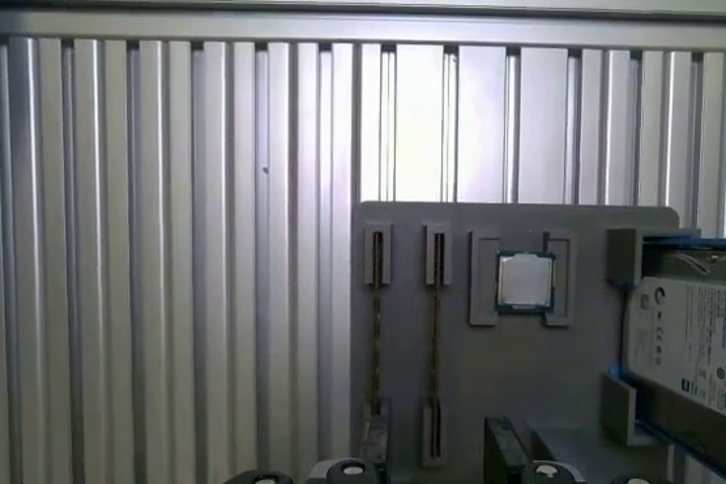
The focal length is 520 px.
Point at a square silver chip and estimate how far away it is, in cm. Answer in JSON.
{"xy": [522, 281], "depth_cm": 31.0}
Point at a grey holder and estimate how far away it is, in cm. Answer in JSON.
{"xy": [505, 384], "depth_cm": 32.6}
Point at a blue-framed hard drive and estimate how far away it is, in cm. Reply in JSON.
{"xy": [714, 346], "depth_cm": 23.7}
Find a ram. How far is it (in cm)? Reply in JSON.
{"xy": [435, 346], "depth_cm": 32.1}
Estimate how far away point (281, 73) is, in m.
0.32
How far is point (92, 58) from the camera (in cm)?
31.4
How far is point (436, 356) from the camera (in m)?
0.32
